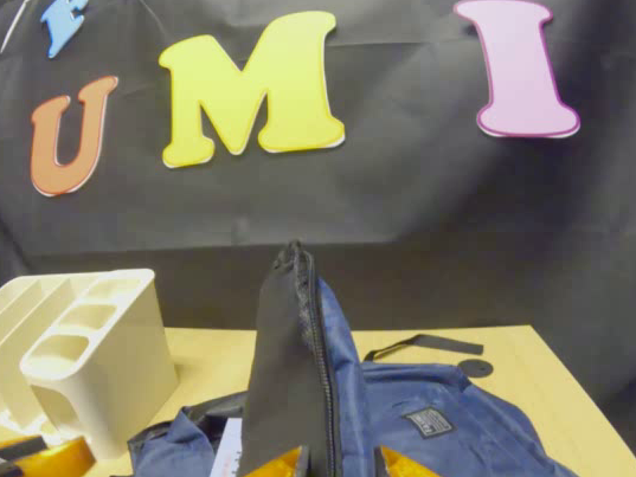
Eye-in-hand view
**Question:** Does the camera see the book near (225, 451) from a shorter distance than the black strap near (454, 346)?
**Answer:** yes

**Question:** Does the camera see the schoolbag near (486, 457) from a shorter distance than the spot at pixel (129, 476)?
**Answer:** yes

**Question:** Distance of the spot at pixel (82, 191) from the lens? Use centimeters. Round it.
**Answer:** 77 cm

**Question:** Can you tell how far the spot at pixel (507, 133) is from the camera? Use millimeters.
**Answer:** 500 mm

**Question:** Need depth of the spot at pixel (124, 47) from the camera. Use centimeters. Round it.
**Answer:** 72 cm

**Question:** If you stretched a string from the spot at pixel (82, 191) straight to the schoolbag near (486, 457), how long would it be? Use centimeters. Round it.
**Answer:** 92 cm

